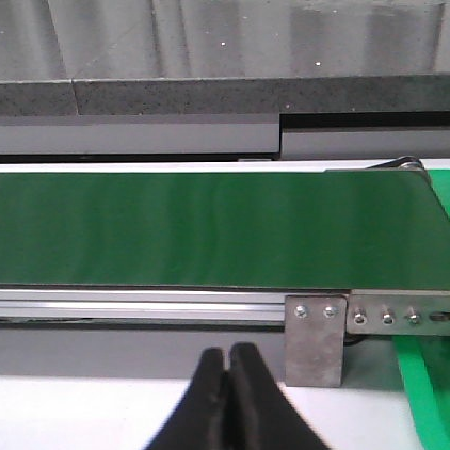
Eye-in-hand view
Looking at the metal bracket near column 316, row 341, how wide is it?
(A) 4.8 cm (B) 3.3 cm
B
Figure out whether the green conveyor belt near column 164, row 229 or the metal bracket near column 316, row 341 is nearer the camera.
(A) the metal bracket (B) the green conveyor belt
A
